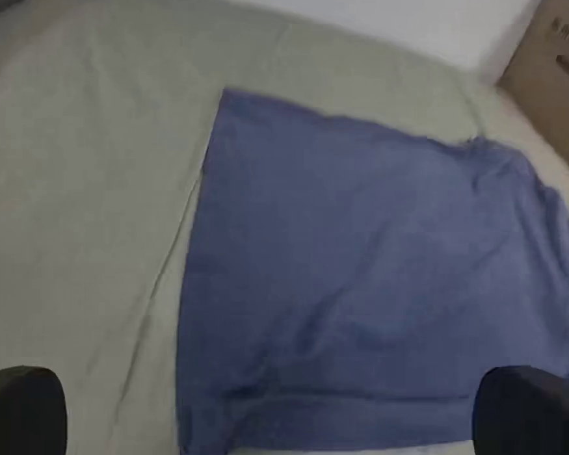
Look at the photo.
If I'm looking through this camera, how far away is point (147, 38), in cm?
around 59.8 centimetres
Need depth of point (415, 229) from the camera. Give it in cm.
around 43.5 centimetres
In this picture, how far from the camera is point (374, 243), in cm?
around 40.1 centimetres
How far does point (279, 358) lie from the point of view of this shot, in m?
around 0.288 metres
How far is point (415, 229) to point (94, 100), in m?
around 0.452 metres
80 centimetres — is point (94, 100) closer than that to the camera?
yes
